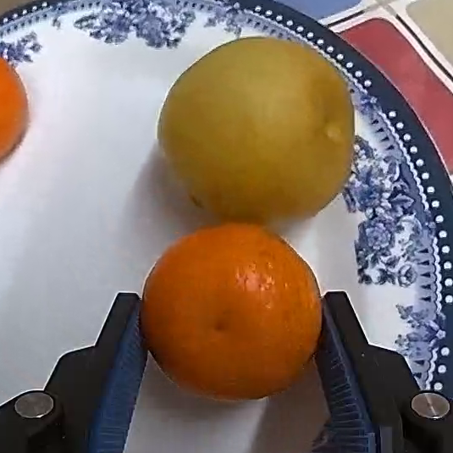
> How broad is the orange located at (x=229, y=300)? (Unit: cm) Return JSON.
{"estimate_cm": 3.7}
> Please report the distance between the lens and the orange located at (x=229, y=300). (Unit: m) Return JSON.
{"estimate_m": 0.098}
